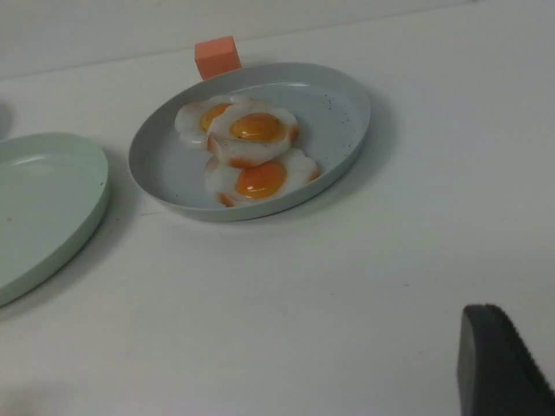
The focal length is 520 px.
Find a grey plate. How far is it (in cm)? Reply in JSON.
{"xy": [307, 88], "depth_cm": 45.8}
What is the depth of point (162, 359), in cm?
28.7
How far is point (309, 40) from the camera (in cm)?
53.6
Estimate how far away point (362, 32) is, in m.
0.53
